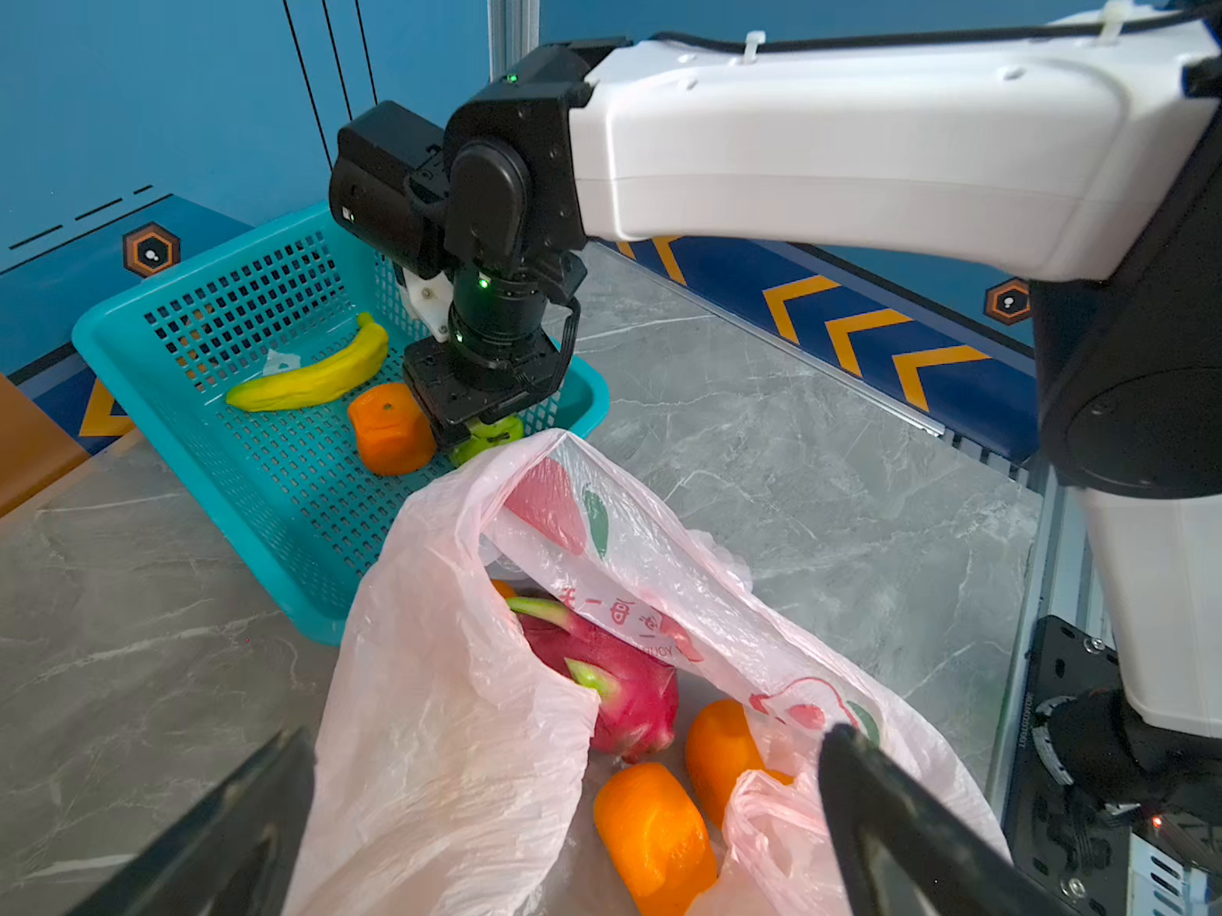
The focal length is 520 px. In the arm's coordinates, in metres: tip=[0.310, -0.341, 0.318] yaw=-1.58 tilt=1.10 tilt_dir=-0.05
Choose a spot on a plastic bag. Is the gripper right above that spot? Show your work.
Plastic bag: pixel (454, 733)
Spot straight below the gripper: (536, 819)
Offset right in the picture ≈ -0.035 m
Offset up in the picture ≈ 0.029 m
Picture right, in the arm's axes = (cos(yaw), sin(yaw)) = (cos(-1.58), sin(-1.58)) = (-0.009, -1.000)
Picture up, in the arm's axes = (-sin(yaw), cos(yaw)) = (1.000, -0.009)
Move = offset right × picture right + offset up × picture up = -0.035 × (-0.009, -1.000) + 0.029 × (1.000, -0.009) = (0.029, 0.035) m
New position = tip + move = (0.310, -0.341) + (0.029, 0.035) = (0.339, -0.306) m
Distance to move = √(0.029² + 0.035²) = 0.045 m
Lined up (within 0.02 m)? 0.045 ≥ 0.02, so no
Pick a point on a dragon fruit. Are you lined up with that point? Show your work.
Dragon fruit: pixel (635, 685)
Spot straight below the gripper: (536, 819)
Offset right in the picture ≈ 0.060 m
Offset up in the picture ≈ 0.068 m
Picture right, in the arm's axes = (cos(yaw), sin(yaw)) = (cos(-1.58), sin(-1.58)) = (-0.009, -1.000)
Picture up, in the arm's axes = (-sin(yaw), cos(yaw)) = (1.000, -0.009)
Move = offset right × picture right + offset up × picture up = 0.060 × (-0.009, -1.000) + 0.068 × (1.000, -0.009) = (0.067, -0.061) m
New position = tip + move = (0.310, -0.341) + (0.067, -0.061) = (0.377, -0.402) m
Distance to move = √(0.067² + (-0.061)²) = 0.091 m
Lined up (within 0.02 m)? 0.091 ≥ 0.02, so no
